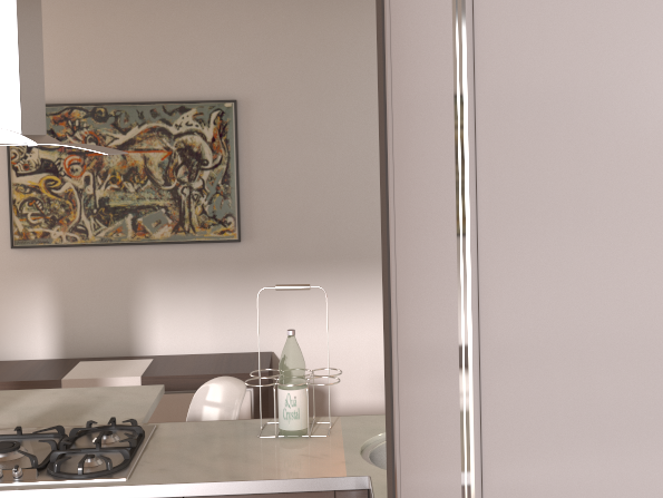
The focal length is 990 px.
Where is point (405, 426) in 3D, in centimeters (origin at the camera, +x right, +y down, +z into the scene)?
(8, 20, 114)

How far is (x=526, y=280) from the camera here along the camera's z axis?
0.46 meters

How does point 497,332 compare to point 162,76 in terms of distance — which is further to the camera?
point 162,76

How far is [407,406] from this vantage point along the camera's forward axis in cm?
110

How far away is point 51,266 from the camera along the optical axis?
5612 millimetres

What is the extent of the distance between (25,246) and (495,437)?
17.5ft

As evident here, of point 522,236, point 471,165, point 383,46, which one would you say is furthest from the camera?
point 383,46

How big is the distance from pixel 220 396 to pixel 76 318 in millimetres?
1903

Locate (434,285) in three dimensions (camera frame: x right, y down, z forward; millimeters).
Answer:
(85, 30, 818)

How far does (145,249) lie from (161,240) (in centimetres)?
10

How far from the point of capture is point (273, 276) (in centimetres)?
564

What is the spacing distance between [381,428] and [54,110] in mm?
3232

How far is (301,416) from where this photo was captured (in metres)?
3.00

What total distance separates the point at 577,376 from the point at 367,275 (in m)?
5.28

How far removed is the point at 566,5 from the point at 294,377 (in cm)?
267

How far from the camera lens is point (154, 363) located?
5.44m

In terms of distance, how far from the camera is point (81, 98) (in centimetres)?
551

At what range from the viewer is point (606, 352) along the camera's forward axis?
34 centimetres

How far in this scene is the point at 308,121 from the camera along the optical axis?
5.55 m

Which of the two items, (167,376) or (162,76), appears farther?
(162,76)

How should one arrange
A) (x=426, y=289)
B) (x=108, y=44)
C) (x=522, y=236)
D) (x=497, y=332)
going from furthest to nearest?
(x=108, y=44)
(x=426, y=289)
(x=497, y=332)
(x=522, y=236)

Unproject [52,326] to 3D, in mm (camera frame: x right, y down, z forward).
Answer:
(-1565, 435, 5650)

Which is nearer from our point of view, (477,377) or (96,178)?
(477,377)
